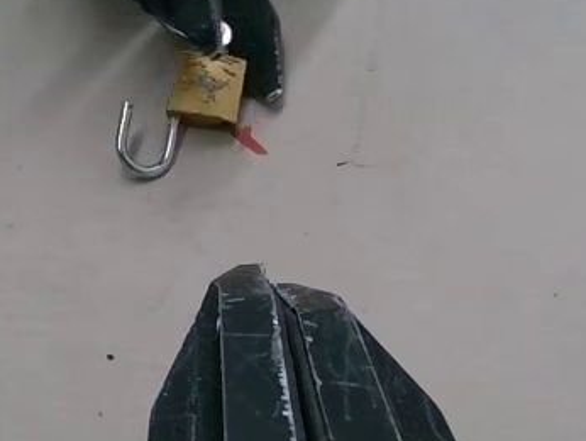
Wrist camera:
> Would you say point (254, 72) or point (178, 362) is farther from the camera?
Point (254, 72).
> If I drew a straight line from the brass padlock at (204, 89) to point (178, 362), how long would it be (centimetres)?
Approx. 16.0 cm.
> What's the z-distance of the brass padlock at (204, 89) from the camera (centimetres)?
Approx. 22.1 cm.
> the depth at point (285, 178) (centimetres)?
Approx. 21.8 cm.
> Camera distance of point (60, 117) (centimetres)?
Approx. 22.5 cm.
> What's the z-distance of point (375, 270) from the camera (centimetres)?
Approx. 20.3 cm.
> How far back from the lens is point (385, 246) (centimetres)?
Approx. 20.7 cm.
> Depth to point (48, 180), please. Measure in centimetres.
Approx. 21.1 cm.
